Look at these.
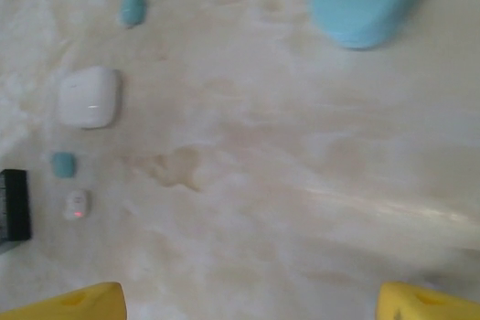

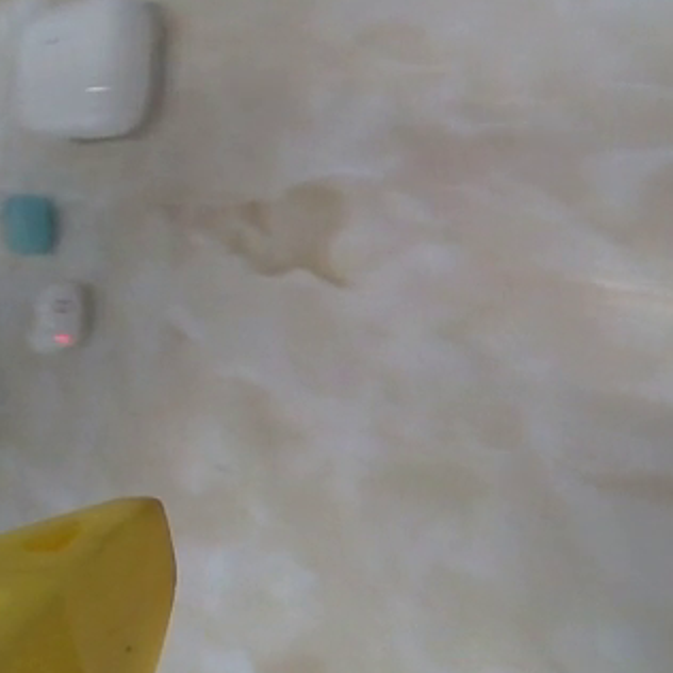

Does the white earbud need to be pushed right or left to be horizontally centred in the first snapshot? right
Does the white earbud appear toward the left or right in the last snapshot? left
